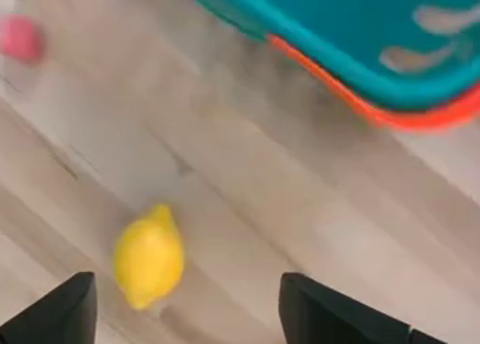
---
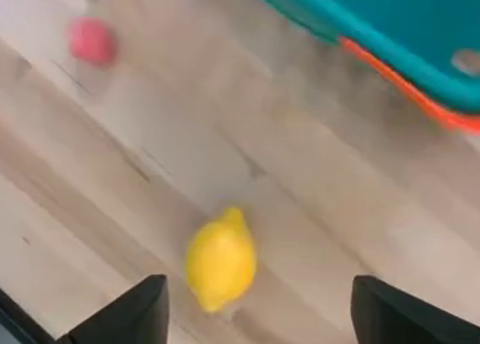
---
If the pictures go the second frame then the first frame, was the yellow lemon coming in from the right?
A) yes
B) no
A
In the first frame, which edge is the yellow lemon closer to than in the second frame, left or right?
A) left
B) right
A
